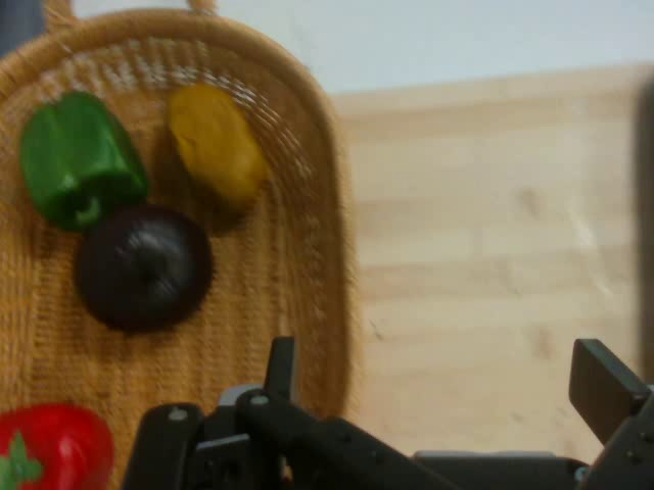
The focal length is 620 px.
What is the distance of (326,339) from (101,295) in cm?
13.4

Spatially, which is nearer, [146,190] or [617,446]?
[617,446]

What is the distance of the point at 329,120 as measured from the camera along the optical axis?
369 mm

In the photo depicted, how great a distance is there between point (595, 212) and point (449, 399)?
161mm

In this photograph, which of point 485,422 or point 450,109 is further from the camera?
point 450,109

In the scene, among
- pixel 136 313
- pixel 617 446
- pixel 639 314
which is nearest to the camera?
pixel 617 446

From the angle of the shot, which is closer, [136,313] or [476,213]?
[136,313]

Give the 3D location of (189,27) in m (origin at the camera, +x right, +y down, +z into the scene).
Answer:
(-0.090, -0.142, 0.404)

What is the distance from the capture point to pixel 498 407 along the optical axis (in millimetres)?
386

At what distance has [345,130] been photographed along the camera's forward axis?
1.479 feet

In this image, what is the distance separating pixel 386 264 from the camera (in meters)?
0.418

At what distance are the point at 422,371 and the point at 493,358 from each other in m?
0.045

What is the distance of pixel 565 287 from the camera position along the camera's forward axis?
0.406 meters

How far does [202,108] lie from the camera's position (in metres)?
0.394

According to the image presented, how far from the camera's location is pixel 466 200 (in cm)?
42.8

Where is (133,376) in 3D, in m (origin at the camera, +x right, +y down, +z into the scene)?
(-0.125, 0.085, 0.399)

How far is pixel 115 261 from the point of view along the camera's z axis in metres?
0.350

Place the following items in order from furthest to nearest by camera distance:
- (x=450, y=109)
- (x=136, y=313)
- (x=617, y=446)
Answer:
1. (x=450, y=109)
2. (x=136, y=313)
3. (x=617, y=446)

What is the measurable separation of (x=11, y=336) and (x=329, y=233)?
0.219 meters

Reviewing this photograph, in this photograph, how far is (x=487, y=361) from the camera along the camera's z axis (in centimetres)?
39.5

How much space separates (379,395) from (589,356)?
0.797ft

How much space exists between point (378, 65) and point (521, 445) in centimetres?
28.3

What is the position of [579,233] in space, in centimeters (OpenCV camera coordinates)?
(16.9, -0.7, 41.7)
